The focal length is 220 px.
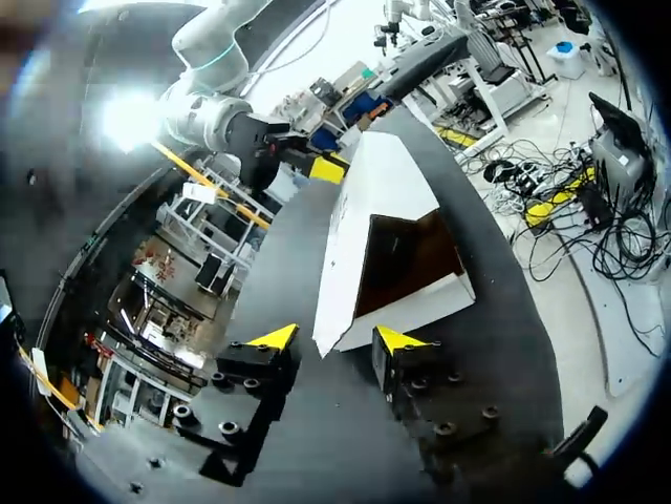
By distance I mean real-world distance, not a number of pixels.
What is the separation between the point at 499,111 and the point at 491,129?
0.625 ft

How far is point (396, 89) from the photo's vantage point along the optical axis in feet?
3.24

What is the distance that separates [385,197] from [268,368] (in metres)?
0.10

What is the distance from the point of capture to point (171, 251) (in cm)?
276.0

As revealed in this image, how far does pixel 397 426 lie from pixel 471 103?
210.4cm

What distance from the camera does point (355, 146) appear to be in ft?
2.01

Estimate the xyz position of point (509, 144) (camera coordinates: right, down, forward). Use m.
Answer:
(1.147, -0.683, 1.028)

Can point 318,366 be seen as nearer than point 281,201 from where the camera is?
Yes

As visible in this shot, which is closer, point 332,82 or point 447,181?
point 447,181

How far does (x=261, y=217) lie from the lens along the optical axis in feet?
12.60

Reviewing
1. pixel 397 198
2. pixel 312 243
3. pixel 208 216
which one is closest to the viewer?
pixel 397 198

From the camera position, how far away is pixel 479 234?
164mm

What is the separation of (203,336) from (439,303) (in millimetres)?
5169

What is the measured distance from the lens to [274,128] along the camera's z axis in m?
0.24

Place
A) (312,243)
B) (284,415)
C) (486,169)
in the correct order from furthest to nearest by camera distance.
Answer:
(486,169) > (312,243) > (284,415)

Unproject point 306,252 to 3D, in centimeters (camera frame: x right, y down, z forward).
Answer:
(-5.9, 1.1, 42.5)

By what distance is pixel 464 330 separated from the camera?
0.13 metres

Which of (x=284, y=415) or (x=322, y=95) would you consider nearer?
(x=284, y=415)

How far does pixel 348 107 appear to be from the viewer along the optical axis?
3.76m

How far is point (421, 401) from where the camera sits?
0.185 feet

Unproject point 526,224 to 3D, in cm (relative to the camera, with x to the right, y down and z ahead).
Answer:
(88.5, -10.5, 74.9)

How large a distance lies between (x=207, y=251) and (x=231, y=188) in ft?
3.93

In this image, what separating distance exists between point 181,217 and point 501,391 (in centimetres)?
338.7
